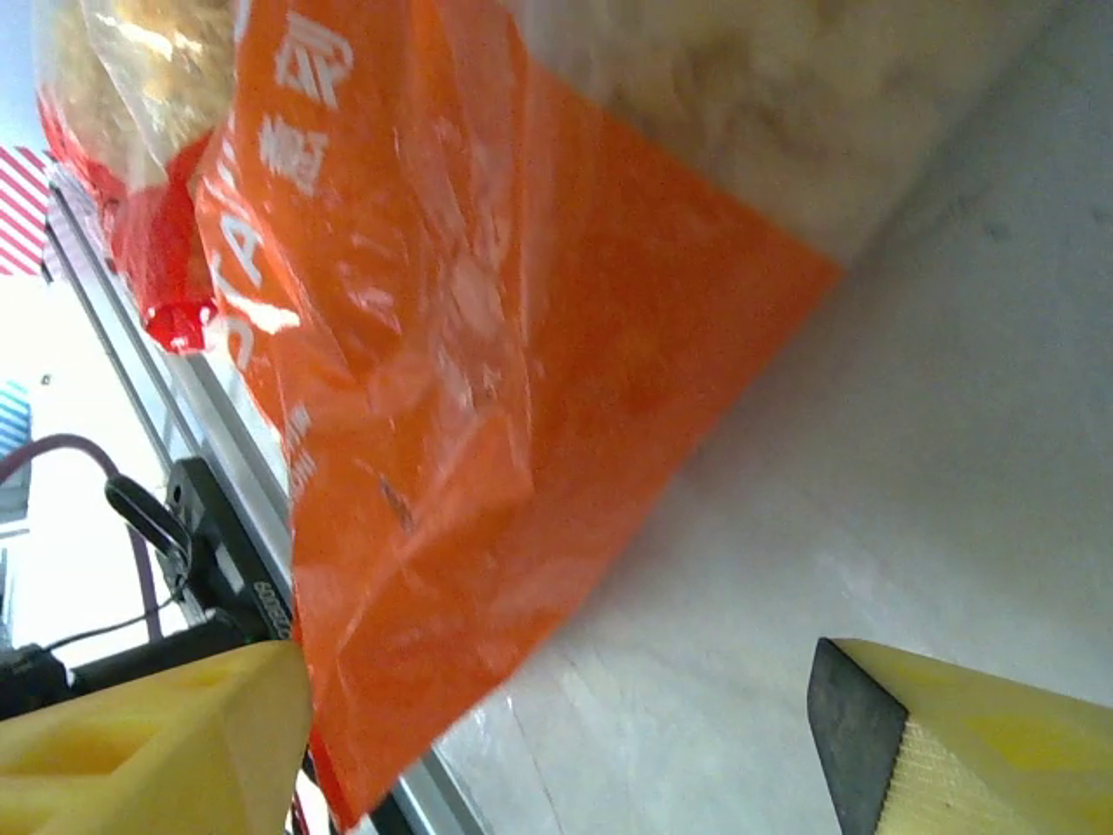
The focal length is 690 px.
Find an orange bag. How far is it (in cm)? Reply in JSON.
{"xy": [489, 348], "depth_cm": 10.6}
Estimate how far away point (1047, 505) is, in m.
0.101
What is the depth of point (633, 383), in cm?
10.0
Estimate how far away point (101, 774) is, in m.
0.060
